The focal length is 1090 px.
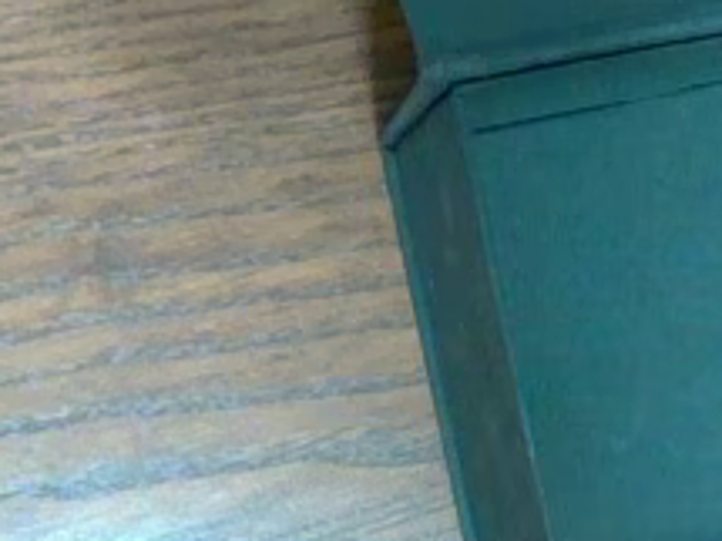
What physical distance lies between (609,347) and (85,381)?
0.13 m

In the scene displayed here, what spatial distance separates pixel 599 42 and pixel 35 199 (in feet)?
0.46

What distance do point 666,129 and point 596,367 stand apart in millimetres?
65

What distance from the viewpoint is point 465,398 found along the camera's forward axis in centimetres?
24.7

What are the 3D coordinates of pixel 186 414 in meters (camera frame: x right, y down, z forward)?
(-0.040, 0.034, 0.268)

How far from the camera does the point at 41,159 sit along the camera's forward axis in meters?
0.27

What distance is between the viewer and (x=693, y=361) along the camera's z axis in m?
0.28

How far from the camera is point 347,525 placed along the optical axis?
0.27 m

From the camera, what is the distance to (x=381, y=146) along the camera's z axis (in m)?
0.27

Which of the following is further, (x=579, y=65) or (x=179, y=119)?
(x=179, y=119)

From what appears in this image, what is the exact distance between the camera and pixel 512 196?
0.28 metres

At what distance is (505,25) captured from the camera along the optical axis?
19.5 cm

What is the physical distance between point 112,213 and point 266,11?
6.2 cm

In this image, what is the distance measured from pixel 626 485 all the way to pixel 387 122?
110mm

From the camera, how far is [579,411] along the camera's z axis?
276mm

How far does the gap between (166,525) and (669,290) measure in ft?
0.45

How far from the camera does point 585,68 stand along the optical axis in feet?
0.67

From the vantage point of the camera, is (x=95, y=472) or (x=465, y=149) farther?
(x=95, y=472)

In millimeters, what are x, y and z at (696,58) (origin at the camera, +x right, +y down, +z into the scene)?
(72, -45, 225)

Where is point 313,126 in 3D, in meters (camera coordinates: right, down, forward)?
(-0.011, -0.036, 0.271)

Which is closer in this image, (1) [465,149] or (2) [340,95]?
(1) [465,149]
